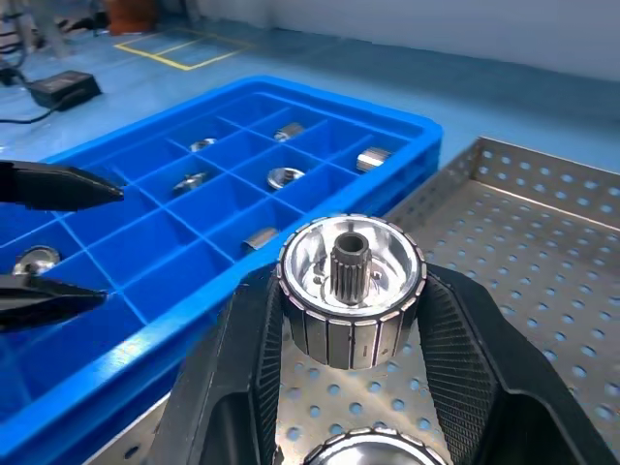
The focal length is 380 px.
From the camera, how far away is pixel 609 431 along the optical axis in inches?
6.87

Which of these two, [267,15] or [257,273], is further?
[267,15]

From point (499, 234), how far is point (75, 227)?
31.0cm

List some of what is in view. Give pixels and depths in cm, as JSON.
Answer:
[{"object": "ribbed roller", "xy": [352, 282], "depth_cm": 8.5}]

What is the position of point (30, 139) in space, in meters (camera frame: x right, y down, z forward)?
(-0.347, -0.117, 0.483)

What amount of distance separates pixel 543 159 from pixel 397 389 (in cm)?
20.3

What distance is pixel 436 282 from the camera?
82mm

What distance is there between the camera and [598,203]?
0.883ft

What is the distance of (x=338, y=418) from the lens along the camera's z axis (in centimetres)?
18.9

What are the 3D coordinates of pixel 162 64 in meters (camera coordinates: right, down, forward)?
(-0.243, -0.290, 0.659)

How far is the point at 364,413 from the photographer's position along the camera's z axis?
19.0 cm

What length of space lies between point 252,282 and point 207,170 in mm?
258

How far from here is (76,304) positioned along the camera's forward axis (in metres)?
0.15

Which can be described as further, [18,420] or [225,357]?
[18,420]

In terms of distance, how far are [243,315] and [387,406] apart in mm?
150

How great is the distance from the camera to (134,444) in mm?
152

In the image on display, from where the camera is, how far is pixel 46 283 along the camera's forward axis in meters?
0.14

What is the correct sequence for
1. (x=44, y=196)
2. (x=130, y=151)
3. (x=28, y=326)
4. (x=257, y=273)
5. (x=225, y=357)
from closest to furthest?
(x=225, y=357) → (x=257, y=273) → (x=28, y=326) → (x=44, y=196) → (x=130, y=151)
